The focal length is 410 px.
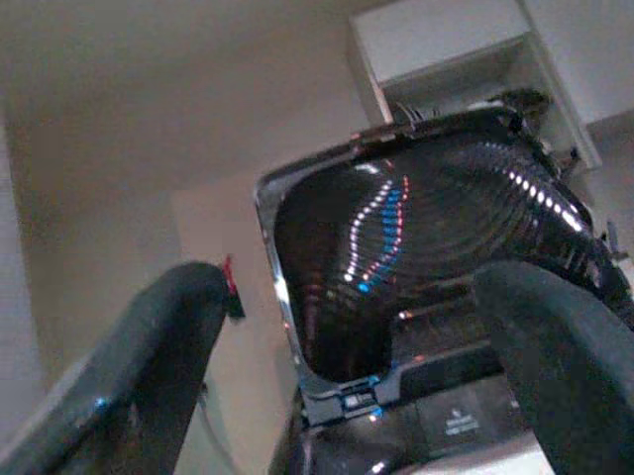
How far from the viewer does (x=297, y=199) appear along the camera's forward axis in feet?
2.139

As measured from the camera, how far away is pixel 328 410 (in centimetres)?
54.3

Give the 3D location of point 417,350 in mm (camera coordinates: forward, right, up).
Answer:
(560, 135, -158)

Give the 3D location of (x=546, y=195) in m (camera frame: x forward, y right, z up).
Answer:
(0.586, 0.331, 0.063)

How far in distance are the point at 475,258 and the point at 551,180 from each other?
17.6cm

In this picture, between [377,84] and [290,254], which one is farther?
[377,84]

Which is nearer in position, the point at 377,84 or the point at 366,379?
the point at 366,379

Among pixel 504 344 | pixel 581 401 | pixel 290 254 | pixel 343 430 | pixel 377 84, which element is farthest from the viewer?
pixel 377 84

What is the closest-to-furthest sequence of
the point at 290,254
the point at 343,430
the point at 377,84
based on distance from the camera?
the point at 343,430 < the point at 290,254 < the point at 377,84

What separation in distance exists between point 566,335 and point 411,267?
1.690ft

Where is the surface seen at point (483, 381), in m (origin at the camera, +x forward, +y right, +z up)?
(0.551, 0.225, -0.199)

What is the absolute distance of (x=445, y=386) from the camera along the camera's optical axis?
1.818 feet

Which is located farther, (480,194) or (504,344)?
(480,194)

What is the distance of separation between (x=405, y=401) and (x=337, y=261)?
0.705 feet

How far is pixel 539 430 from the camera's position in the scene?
79 millimetres

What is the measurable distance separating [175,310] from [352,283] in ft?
1.668

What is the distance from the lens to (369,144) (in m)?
0.674

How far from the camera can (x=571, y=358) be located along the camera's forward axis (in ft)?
0.219

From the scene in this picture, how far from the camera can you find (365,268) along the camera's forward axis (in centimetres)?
58.1

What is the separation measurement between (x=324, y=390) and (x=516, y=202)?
38.8 cm

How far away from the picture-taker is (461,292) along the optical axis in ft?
1.828

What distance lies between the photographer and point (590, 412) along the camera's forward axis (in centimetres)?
6.3

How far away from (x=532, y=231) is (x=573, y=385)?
0.570 metres
